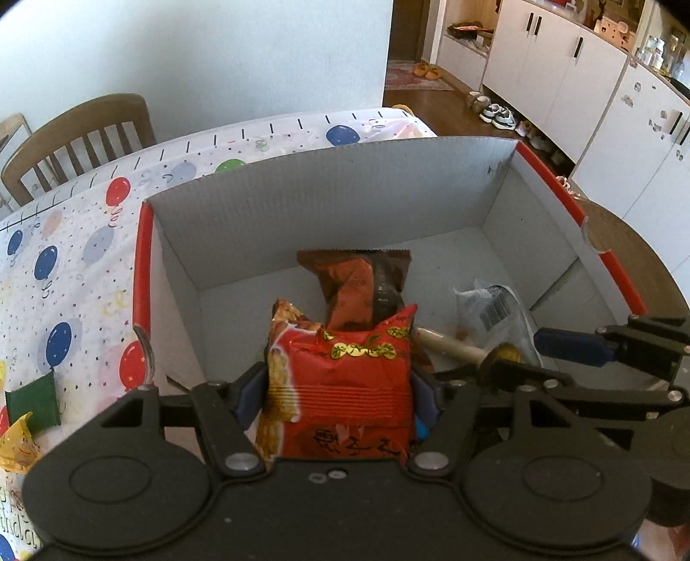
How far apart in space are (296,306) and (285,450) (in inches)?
5.53

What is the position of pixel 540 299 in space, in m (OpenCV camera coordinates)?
(0.166, 0.004, 0.228)

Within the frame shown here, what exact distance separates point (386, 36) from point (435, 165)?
3.186 ft

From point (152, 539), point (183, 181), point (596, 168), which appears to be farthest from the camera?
point (596, 168)

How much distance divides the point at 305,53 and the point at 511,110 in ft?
5.37

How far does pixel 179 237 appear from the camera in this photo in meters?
0.19

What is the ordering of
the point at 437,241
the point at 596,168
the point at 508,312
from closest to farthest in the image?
the point at 508,312
the point at 437,241
the point at 596,168

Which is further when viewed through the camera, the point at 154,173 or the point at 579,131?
the point at 579,131

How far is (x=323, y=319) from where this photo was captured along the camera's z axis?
236 millimetres

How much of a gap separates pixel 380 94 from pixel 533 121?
1212mm

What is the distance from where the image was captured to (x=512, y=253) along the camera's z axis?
25.0cm

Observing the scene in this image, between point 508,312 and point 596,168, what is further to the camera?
point 596,168

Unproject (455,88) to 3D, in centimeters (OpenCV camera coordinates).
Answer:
(90.9, -160.0, 201.5)

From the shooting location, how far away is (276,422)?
0.12m

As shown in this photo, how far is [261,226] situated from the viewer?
211 millimetres

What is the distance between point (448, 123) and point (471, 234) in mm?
1876

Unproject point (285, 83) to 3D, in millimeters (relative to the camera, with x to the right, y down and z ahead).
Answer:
(-174, -689, 880)

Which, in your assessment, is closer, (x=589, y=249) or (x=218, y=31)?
(x=589, y=249)

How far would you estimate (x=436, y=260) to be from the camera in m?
0.27

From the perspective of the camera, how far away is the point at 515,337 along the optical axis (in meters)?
0.20

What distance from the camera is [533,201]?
0.681 feet

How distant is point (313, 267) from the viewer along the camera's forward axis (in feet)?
0.68

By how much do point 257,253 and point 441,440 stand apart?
0.20 meters
